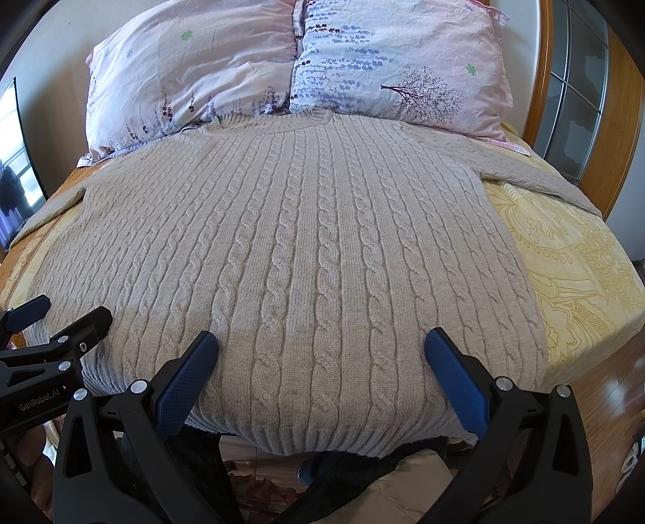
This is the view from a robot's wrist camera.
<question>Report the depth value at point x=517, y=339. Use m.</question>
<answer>That's 0.101 m.</answer>
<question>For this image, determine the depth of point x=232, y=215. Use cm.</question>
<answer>Roughly 17.4 cm from the viewpoint.</answer>
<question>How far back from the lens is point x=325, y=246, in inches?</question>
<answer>5.9 in.</answer>
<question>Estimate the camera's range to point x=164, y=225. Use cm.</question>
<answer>Around 16.9 cm.</answer>
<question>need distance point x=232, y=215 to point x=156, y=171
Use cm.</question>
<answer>approx 18.8 cm</answer>
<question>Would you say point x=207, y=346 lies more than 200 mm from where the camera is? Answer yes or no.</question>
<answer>no</answer>
